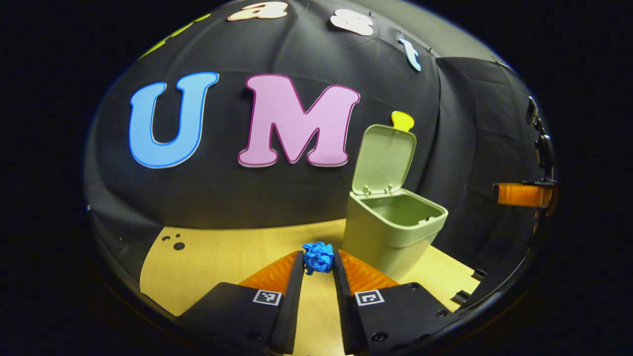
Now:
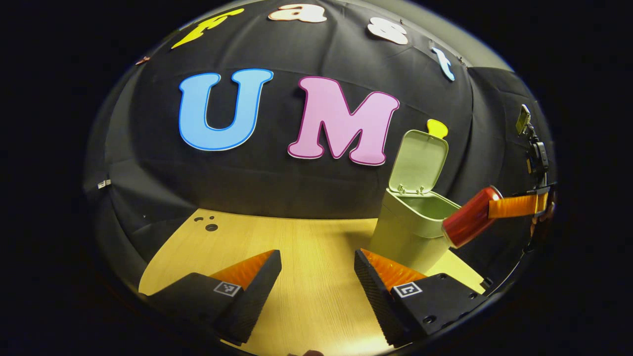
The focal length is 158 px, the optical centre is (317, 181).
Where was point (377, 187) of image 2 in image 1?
[342, 188]
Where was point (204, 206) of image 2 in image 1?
[169, 224]
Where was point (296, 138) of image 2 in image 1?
[246, 144]
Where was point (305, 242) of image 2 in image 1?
[273, 253]
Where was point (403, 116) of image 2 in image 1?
[365, 110]
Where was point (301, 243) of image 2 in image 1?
[270, 253]
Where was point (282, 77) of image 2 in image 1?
[229, 78]
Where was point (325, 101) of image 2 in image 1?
[276, 101]
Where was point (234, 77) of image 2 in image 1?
[179, 84]
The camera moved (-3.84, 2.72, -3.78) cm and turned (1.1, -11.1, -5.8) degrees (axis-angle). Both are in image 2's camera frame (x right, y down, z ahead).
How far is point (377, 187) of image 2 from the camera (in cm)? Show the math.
Match in image 1: (342, 188)
Lens distortion: small
Without the rotation = (342, 188) rotated by (-1.1, 11.1, 5.8) degrees = (374, 196)
Parallax in y = 196 - 187 = 9 px, too small to triangulate
Depth ≈ 59.6 cm
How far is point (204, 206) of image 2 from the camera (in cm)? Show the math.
Match in image 1: (169, 224)
Lens distortion: too large to triangulate
Depth ≈ 53.2 cm
